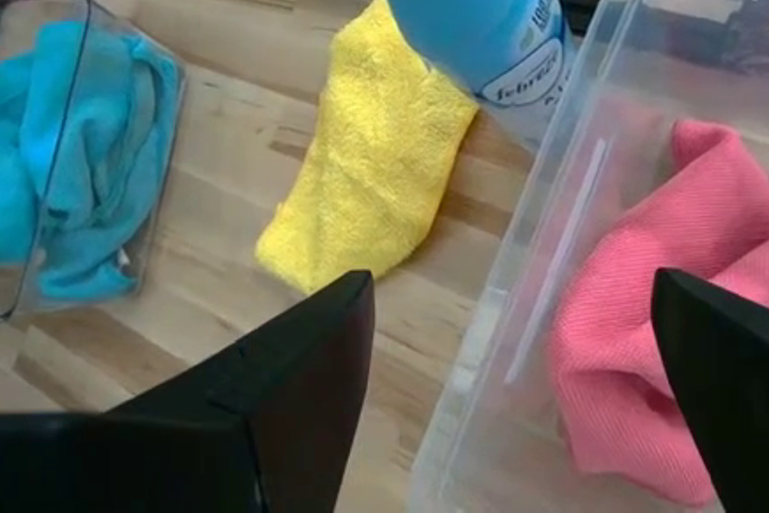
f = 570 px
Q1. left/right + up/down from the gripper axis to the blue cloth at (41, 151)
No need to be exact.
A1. left 309 millimeters and down 54 millimeters

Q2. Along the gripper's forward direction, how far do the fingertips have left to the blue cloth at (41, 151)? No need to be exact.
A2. 288 millimeters

